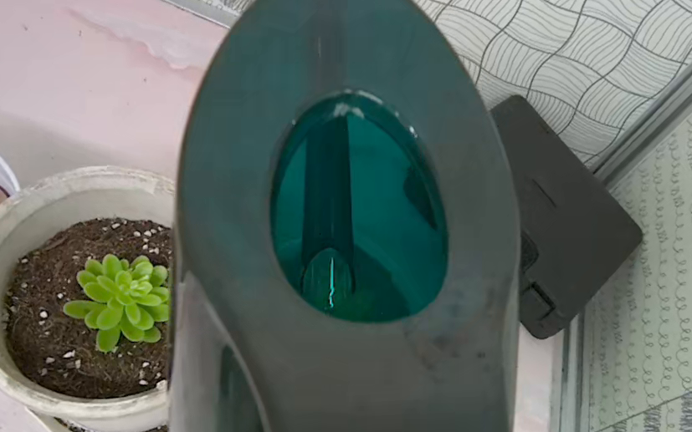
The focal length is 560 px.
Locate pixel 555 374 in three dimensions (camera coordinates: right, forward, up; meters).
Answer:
(0.240, 0.598, -0.169)

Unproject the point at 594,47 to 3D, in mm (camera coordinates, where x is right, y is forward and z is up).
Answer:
(292, 644, 181)

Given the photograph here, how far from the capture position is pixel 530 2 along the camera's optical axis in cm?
62.8

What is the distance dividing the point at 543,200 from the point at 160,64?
449mm

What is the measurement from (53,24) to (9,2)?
0.046 metres

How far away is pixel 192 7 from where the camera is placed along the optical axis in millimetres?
740

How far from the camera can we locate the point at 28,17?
2.166 feet

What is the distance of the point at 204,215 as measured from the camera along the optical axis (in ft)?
0.233

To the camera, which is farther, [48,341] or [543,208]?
[543,208]

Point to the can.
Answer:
(347, 318)

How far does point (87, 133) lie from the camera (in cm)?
60.7

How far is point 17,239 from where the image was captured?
409 mm

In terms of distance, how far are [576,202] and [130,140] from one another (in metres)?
0.487

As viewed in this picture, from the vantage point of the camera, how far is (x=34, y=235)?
0.422m

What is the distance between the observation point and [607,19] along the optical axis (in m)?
0.615

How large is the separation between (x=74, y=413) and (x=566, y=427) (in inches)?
19.35
